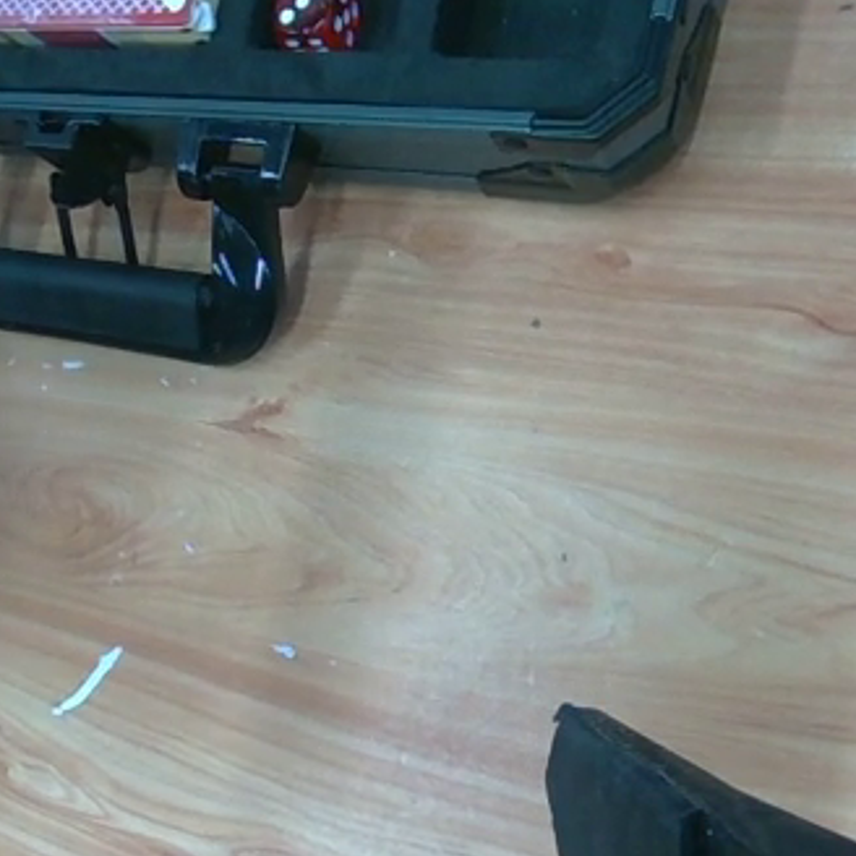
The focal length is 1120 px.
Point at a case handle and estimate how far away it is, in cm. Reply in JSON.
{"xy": [173, 314], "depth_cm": 33.1}
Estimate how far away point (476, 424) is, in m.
0.309
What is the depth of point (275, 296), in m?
0.319
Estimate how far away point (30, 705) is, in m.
0.373
